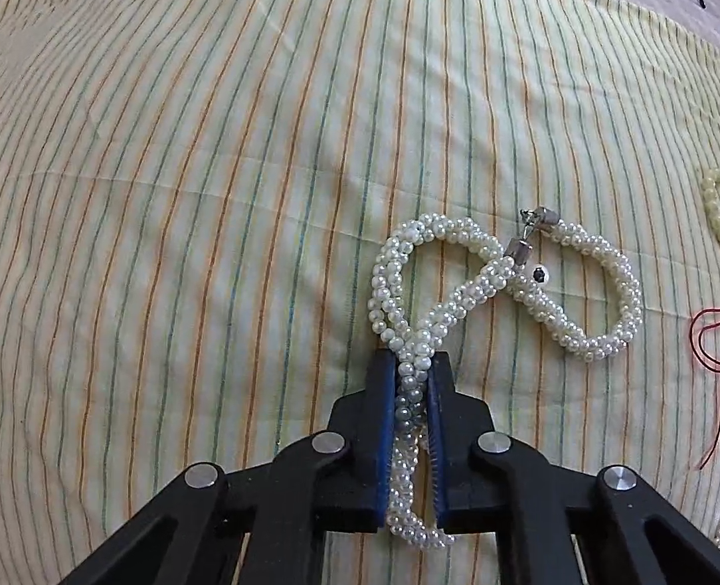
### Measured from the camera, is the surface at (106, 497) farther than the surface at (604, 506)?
Yes

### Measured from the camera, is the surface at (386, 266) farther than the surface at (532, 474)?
Yes

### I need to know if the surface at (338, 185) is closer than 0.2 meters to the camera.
Yes

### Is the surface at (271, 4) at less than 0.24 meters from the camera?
Yes

